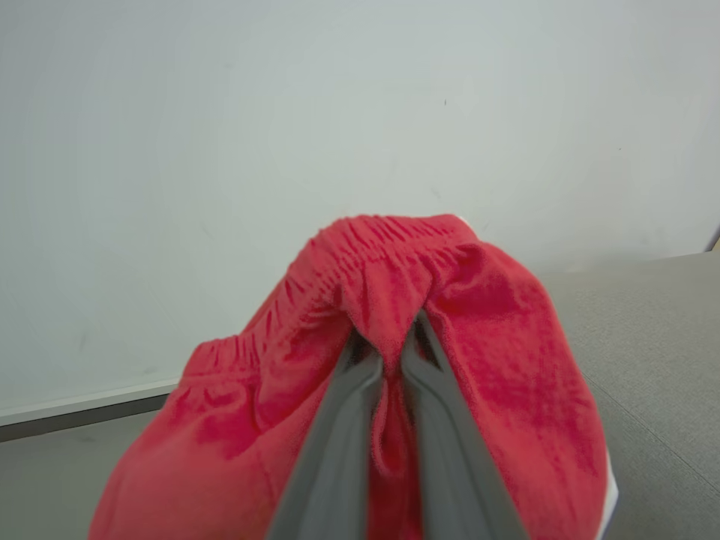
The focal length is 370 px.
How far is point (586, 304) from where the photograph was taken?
1.891 ft

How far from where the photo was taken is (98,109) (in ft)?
1.613

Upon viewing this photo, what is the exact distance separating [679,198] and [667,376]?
1.010 meters

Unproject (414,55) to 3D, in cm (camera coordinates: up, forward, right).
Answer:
(35.3, 60.8, 9.1)

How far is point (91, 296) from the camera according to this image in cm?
59.6

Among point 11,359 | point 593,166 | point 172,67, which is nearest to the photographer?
point 172,67

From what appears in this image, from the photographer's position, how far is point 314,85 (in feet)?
1.886

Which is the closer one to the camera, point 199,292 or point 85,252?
point 85,252

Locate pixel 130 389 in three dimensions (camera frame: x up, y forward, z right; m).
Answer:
(-0.225, 0.693, -0.428)

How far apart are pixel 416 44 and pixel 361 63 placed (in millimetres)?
100

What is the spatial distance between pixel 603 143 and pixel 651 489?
2.610ft

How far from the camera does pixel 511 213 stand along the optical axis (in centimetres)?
86.1

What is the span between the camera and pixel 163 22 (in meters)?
0.476

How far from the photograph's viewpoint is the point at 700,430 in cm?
37.8

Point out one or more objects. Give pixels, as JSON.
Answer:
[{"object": "red garment", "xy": [480, 322]}]

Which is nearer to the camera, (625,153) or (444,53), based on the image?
(444,53)

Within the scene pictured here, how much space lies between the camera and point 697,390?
0.418 metres

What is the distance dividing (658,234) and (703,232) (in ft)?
1.112
